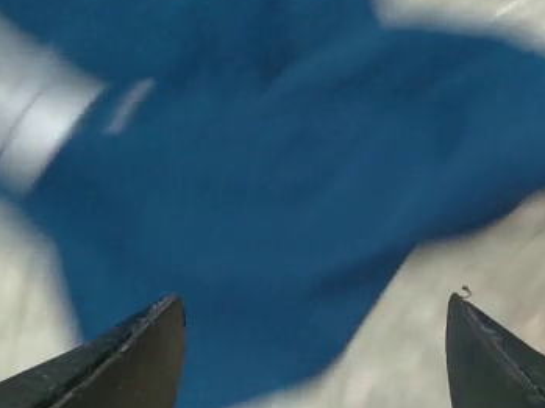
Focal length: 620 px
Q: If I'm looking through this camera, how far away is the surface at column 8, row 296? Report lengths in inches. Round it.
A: 14 inches
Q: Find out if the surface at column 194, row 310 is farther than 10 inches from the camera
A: Yep
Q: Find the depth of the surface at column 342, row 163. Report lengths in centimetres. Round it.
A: 33 centimetres
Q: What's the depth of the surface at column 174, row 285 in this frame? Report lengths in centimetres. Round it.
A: 35 centimetres
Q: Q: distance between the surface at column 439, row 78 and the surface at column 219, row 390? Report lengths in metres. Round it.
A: 0.21 metres
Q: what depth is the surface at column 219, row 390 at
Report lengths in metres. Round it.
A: 0.35 metres
